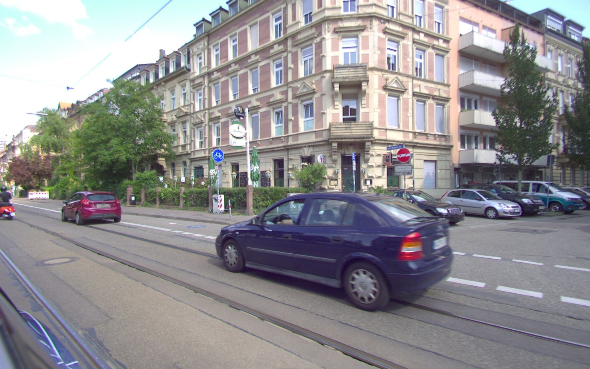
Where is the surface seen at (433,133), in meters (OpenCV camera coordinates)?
(10.22, -3.43, 21.87)

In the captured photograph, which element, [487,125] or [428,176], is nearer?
[428,176]

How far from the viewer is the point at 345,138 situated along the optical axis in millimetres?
18408

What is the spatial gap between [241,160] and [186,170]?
9.40m

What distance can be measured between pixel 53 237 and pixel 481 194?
724 inches

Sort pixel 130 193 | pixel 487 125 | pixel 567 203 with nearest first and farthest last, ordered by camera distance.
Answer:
pixel 567 203 → pixel 487 125 → pixel 130 193

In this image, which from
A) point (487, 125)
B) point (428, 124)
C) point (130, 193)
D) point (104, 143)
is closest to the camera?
point (428, 124)

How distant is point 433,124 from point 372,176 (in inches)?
268

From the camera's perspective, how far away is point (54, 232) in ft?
34.9

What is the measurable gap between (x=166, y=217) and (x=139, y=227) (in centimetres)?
490

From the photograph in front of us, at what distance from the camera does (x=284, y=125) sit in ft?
73.3

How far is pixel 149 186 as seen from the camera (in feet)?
79.8

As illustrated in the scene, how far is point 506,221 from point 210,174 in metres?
22.7

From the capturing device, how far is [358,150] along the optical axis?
19410 mm

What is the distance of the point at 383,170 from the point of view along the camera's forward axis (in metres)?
19.6

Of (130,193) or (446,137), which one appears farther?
(130,193)

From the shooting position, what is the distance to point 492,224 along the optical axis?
2.92m

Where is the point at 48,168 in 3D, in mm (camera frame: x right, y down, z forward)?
(-46288, -2773, 58699)

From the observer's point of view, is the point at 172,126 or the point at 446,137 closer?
the point at 446,137

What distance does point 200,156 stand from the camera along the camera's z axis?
1160 inches

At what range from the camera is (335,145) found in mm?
18768

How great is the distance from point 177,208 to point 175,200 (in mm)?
5756

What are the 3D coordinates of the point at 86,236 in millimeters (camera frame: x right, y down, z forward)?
(-6290, 1592, 9447)
